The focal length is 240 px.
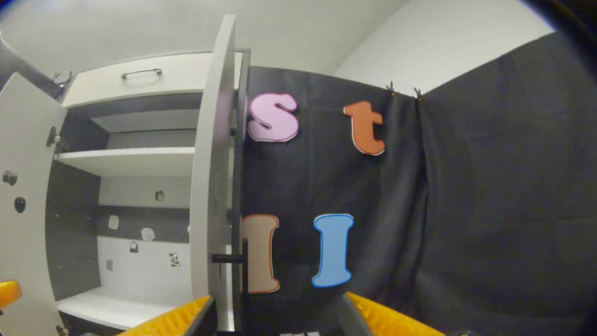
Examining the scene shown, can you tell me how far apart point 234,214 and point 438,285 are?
82.6cm

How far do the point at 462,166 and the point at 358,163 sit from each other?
429 millimetres

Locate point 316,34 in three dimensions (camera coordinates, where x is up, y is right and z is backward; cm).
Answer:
(140.1, 19.7, -185.0)

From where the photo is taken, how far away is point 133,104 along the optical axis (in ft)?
1.582

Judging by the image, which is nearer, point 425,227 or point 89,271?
point 89,271

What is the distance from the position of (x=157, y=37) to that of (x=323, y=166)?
79.74 inches

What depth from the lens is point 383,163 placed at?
0.920 meters

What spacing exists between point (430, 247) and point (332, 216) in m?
0.450

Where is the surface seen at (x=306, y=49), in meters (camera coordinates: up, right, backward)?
(1.327, 0.105, -2.066)

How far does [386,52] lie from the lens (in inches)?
60.42

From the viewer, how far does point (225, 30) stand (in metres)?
0.326

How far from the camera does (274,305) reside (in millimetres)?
681

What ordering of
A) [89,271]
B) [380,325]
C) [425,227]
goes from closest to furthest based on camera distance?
[380,325] → [89,271] → [425,227]

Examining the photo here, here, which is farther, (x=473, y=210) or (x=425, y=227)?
(x=425, y=227)

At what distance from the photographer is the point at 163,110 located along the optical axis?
55.4 centimetres

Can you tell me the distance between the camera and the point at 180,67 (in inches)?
19.14

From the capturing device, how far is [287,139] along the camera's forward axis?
2.766ft

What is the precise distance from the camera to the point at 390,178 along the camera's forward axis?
2.960 ft

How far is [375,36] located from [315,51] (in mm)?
645

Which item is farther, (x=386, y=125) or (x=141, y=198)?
(x=386, y=125)

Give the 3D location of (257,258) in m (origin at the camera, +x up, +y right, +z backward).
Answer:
(-0.333, -0.132, -0.711)

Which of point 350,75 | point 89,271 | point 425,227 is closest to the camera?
point 89,271

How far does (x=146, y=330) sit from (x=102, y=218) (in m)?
0.793
